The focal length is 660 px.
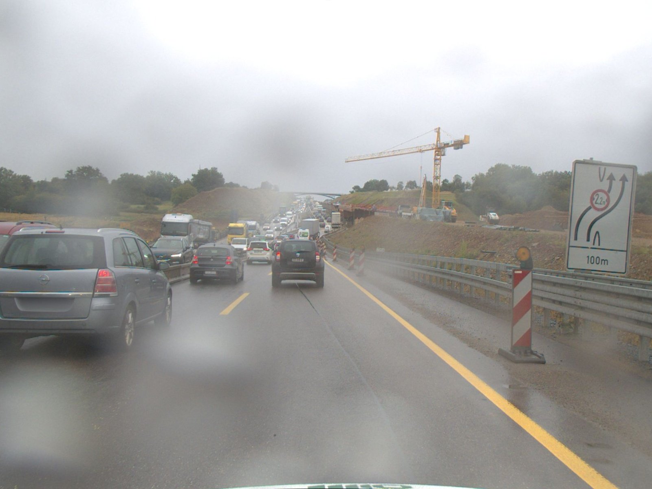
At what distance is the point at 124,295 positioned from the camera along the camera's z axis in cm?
790

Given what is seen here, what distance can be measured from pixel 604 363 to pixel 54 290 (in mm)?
7037

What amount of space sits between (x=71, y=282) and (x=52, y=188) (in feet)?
3.52

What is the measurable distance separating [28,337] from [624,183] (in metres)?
10.6

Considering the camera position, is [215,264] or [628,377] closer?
[628,377]

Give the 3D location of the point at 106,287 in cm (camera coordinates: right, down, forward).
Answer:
(-263, 50, 790)

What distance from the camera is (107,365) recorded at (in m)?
7.93

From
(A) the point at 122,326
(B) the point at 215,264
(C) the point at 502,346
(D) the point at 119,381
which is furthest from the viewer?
(B) the point at 215,264

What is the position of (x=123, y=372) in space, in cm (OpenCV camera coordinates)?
(-237, 143, 772)

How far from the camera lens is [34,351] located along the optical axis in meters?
7.48

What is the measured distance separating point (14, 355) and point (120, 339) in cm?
126

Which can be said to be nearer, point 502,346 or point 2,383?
point 2,383

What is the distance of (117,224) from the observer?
787cm

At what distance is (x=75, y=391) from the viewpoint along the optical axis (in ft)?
24.8

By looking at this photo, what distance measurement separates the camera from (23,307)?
7484mm

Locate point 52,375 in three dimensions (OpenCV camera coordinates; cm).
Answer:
(-313, 144, 755)

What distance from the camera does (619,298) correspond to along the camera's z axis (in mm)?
10040

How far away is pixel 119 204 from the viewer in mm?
7859

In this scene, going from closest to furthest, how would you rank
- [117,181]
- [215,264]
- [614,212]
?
[117,181] < [614,212] < [215,264]

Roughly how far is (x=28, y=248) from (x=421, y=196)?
5.13 metres

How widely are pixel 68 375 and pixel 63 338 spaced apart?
0.41 meters

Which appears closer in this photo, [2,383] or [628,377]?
[2,383]

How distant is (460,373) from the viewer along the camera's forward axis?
901cm
